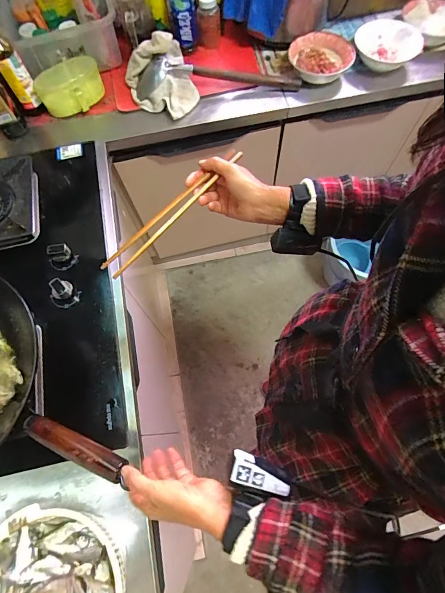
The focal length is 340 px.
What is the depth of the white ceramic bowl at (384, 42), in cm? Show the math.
Edge pixels: (354, 44), (424, 44)
Physical span ≈ 18.7 cm
Span in pixels = 424 - 354 = 70 px
Depth = focal length × physical span / span in pixels = 340 × 18.7 / 70 = 90.8 cm
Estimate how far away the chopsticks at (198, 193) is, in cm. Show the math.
Edge pixels: (113, 274), (243, 153)
Physical span ≈ 25.3 cm
Span in pixels = √((243 - 113)² + (274 - 153)²) = 178 px
Depth = focal length × physical span / span in pixels = 340 × 25.3 / 178 = 48.3 cm
